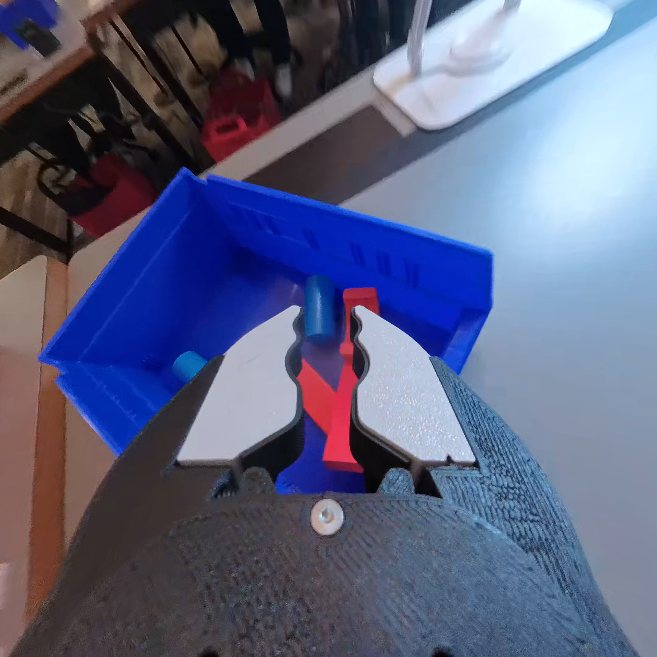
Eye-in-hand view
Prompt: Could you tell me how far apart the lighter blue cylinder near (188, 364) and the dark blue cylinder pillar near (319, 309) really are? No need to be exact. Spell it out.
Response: fourteen centimetres

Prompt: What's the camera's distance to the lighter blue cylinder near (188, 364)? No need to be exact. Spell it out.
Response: twenty-eight centimetres

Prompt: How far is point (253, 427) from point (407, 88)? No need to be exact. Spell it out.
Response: forty-six centimetres

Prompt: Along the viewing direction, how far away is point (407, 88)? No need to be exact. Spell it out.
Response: thirty-six centimetres

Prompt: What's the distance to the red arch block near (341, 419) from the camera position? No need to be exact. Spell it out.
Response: twenty centimetres

